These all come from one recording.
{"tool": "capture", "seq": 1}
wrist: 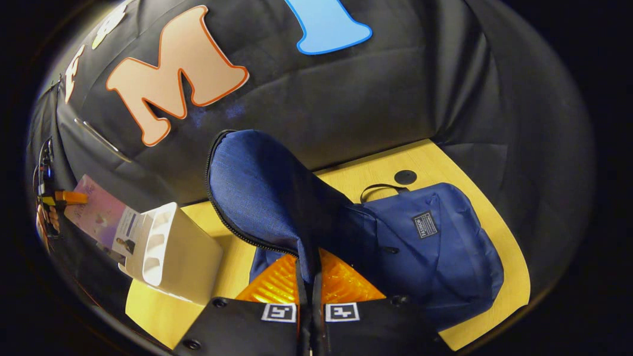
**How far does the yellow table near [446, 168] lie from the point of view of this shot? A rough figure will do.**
About 16 inches.

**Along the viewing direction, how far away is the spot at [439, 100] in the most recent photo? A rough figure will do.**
About 15 inches.

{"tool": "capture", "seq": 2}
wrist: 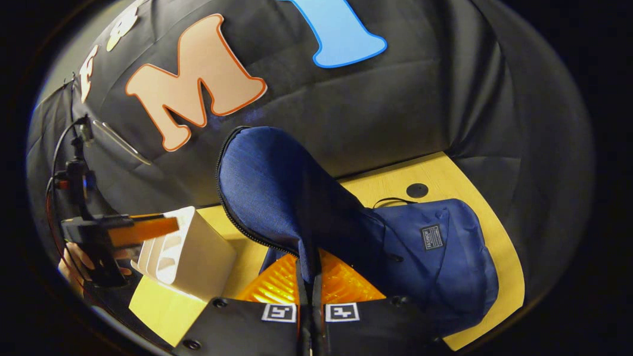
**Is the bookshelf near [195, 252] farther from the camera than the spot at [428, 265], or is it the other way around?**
The bookshelf near [195, 252].

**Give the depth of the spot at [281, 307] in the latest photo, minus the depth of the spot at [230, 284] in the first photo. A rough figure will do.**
-11 inches.

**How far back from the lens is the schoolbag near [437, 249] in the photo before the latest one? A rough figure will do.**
About 9 inches.

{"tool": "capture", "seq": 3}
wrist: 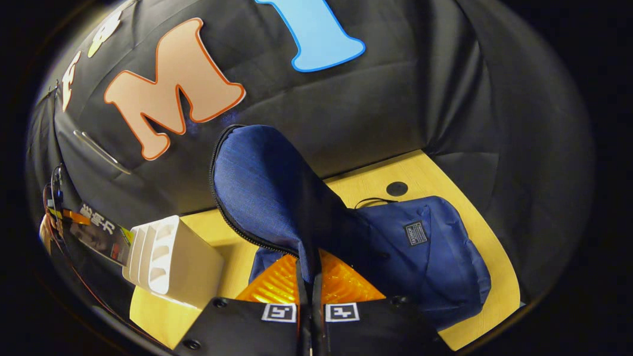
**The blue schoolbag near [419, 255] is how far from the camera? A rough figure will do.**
About 10 inches.

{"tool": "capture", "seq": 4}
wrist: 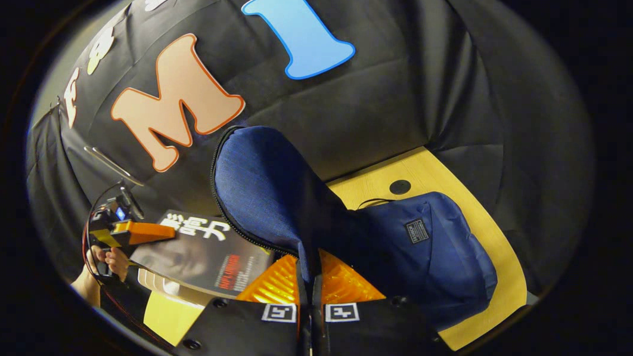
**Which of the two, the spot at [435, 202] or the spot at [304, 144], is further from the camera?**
The spot at [304, 144].

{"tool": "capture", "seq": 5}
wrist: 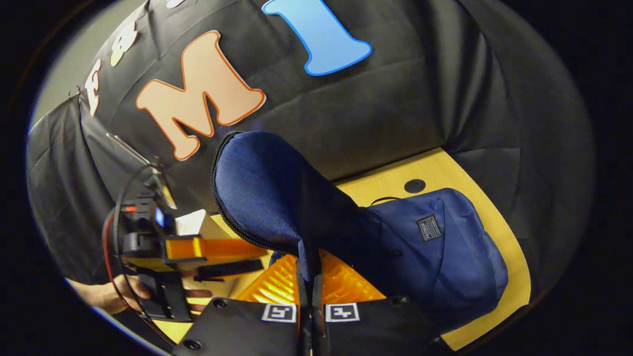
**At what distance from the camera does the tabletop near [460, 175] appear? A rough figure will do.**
About 15 inches.

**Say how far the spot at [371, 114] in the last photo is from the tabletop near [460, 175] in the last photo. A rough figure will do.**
About 11 inches.

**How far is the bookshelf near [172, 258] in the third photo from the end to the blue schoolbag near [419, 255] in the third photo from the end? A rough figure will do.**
About 18 inches.

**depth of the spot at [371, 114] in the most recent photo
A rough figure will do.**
About 16 inches.

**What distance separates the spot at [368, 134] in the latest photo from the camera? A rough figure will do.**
About 18 inches.

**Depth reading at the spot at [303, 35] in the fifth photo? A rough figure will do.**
About 12 inches.

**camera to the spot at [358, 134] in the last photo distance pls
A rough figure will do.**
About 18 inches.

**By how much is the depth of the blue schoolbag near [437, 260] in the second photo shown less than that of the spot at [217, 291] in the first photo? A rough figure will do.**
4 inches.

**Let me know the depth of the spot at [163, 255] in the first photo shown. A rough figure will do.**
About 9 inches.

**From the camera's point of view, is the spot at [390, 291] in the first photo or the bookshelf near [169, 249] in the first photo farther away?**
The bookshelf near [169, 249] in the first photo.

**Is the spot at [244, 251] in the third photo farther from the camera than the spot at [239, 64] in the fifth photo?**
Yes.

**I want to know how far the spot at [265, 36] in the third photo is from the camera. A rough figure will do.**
About 11 inches.

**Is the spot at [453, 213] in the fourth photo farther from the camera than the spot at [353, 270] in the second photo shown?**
Yes.

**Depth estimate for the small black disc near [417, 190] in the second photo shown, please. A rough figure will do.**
About 16 inches.

